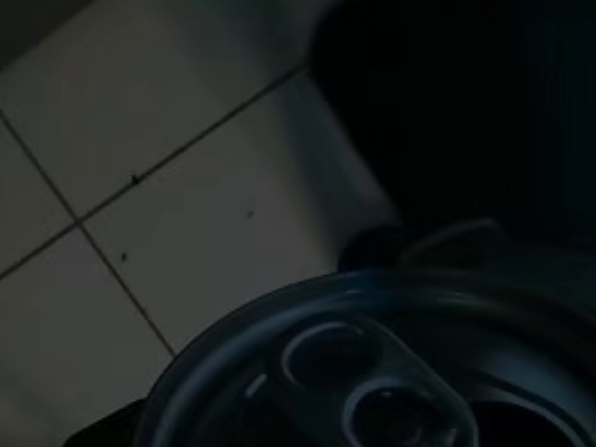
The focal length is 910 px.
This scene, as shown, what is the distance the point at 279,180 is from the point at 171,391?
0.533 m

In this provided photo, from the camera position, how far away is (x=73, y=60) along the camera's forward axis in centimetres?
61.6

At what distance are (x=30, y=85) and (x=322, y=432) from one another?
23.01 inches

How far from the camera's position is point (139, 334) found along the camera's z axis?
63.2 centimetres

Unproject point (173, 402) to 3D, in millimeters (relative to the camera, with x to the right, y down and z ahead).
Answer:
(-11, 16, 80)

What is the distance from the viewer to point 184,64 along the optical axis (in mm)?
610

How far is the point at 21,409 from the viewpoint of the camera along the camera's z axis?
636mm

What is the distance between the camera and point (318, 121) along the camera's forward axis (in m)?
0.603

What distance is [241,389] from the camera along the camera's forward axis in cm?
8.2

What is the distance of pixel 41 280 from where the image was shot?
2.078ft

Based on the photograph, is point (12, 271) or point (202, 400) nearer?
point (202, 400)

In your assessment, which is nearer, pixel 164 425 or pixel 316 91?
pixel 164 425

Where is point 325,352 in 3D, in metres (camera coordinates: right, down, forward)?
(0.003, 0.012, 0.083)

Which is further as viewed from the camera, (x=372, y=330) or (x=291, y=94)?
(x=291, y=94)

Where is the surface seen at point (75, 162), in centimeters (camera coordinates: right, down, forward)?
(-15.0, -4.0, 62.6)

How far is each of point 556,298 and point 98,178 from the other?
0.565m

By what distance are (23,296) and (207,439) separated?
58.6cm

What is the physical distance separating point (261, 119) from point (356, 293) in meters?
0.526

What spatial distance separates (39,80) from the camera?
62.0 centimetres

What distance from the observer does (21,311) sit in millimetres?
635

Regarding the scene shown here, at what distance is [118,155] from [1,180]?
0.084m
